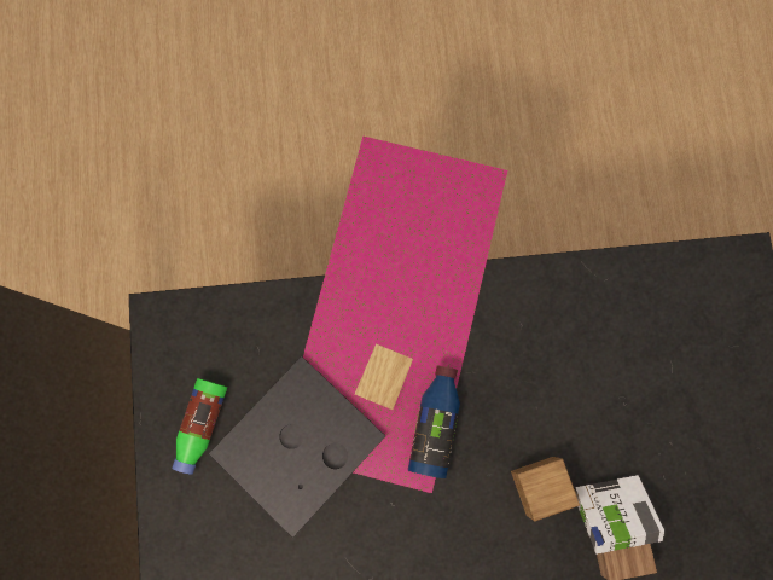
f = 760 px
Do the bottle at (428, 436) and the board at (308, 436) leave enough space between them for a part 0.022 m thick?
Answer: yes
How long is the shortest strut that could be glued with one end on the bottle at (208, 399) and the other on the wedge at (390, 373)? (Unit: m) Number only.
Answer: 0.182
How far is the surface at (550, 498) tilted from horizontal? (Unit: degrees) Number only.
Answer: 0
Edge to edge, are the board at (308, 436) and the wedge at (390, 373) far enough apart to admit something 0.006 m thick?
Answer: yes
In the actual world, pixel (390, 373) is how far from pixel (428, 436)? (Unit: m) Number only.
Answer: 0.112
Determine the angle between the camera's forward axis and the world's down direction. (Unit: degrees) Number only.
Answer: 10
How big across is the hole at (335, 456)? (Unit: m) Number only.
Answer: 0.036
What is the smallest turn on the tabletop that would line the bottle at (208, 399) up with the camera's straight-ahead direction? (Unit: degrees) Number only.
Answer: 19
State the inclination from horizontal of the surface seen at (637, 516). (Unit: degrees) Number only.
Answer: 40
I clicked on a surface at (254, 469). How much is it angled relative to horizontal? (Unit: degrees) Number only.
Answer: 0
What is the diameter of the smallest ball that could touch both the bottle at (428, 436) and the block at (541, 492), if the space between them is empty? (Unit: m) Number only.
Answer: 0.091
